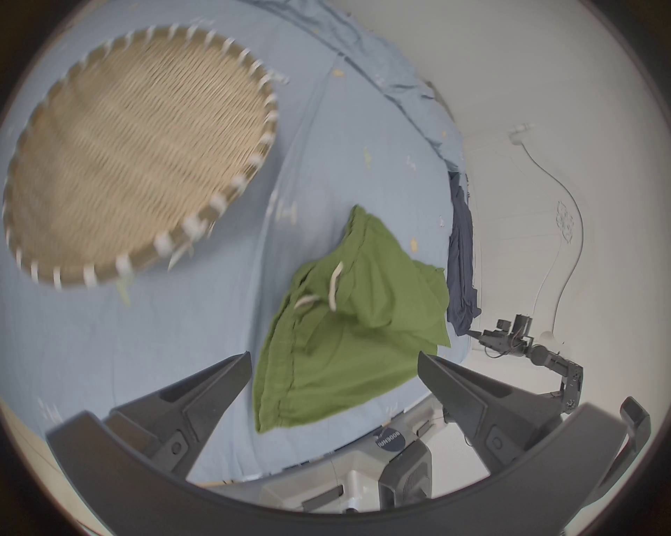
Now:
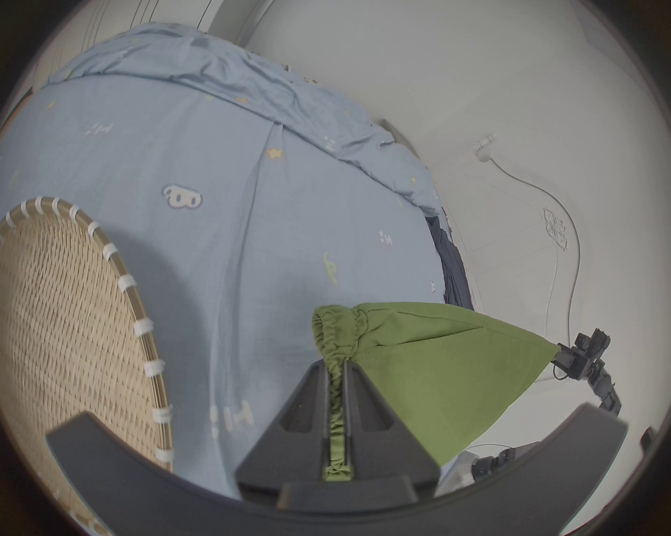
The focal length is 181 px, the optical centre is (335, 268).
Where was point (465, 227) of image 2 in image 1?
[483, 198]
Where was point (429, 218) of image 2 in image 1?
[451, 172]
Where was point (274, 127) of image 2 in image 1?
[338, 57]
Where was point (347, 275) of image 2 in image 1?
[378, 167]
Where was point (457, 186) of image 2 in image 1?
[484, 160]
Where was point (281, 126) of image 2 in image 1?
[343, 57]
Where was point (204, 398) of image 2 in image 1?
[268, 186]
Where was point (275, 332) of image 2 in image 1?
[326, 171]
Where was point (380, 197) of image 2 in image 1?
[412, 135]
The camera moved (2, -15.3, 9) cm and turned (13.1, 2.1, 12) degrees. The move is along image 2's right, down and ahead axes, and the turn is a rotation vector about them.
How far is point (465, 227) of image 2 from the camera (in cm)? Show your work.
In image 1: (483, 198)
Lens distortion: too large to triangulate
Depth by eye ≈ 92.0 cm
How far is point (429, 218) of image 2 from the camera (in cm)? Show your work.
In image 1: (451, 172)
Lens distortion: too large to triangulate
Depth by eye ≈ 69.9 cm
